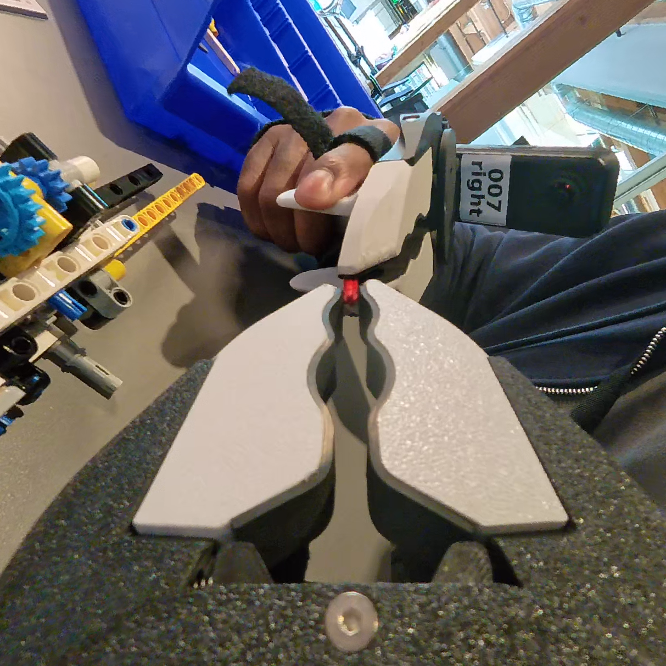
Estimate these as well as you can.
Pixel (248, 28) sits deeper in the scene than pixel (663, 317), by 174 mm.
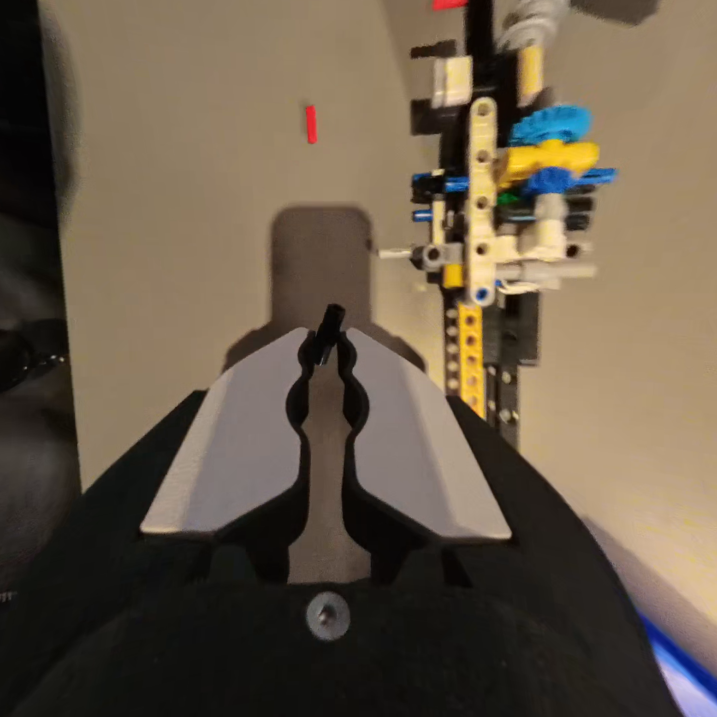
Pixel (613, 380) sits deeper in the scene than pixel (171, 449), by 100 mm.
